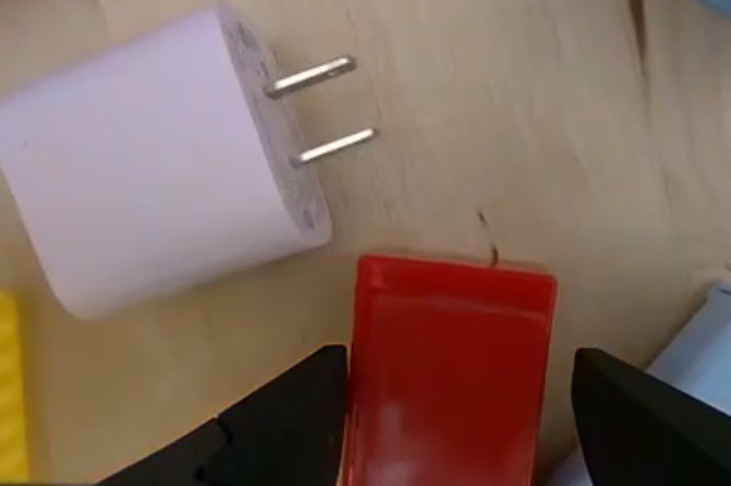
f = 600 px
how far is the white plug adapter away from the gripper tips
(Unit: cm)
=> Around 6.4 cm to the white plug adapter.
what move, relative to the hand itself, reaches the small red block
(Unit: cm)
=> That's 0.3 cm left, 0.7 cm down and 0.5 cm back.
